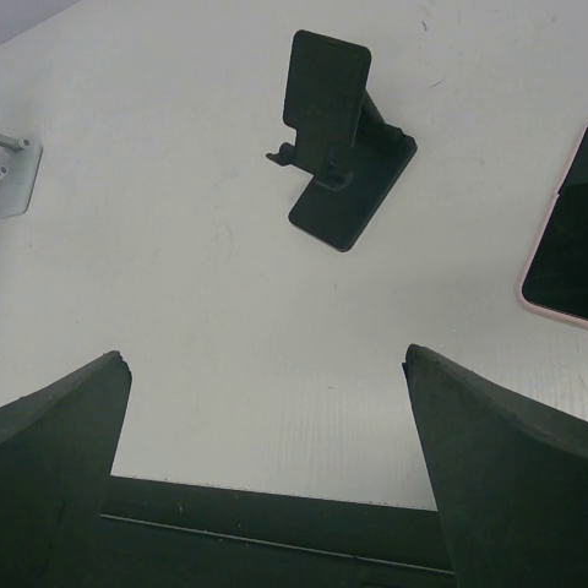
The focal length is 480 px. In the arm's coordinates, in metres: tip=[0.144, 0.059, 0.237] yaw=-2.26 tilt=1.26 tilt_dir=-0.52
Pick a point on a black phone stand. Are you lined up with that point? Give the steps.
Black phone stand: at (365, 170)
Where the gripper would land if lowered vertically: (415, 419)
Gap right in the picture: about -0.022 m
Gap up in the picture: about 0.210 m
Picture right, in the arm's axes = (cos(yaw), sin(yaw)) = (cos(-2.26), sin(-2.26)) = (-0.636, -0.772)
Picture up, in the arm's axes = (-sin(yaw), cos(yaw)) = (0.772, -0.636)
Move = gap right * picture right + gap up * picture up = -0.022 * (-0.636, -0.772) + 0.210 * (0.772, -0.636) = (0.176, -0.117) m
New position = tip + move = (0.144, 0.059) + (0.176, -0.117) = (0.320, -0.058) m
Length of the move = sqrt(0.176^2 + (-0.117)^2) = 0.211 m
Lined up (within 0.02 m)? 0.211 >= 0.02, so no
